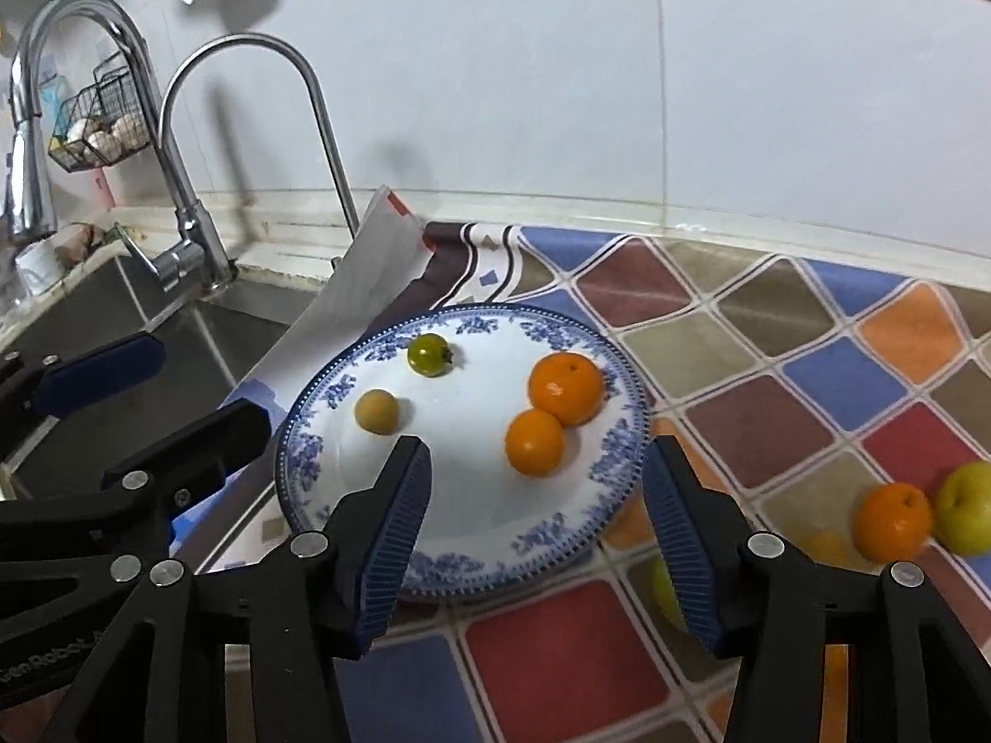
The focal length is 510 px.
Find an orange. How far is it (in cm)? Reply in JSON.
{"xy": [568, 384], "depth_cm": 27.2}
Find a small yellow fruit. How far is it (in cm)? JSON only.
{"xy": [375, 411], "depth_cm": 28.3}
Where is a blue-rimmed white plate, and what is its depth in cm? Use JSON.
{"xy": [494, 529], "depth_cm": 23.2}
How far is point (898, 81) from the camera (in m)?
0.244
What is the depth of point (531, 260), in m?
0.409
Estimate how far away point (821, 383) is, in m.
0.286
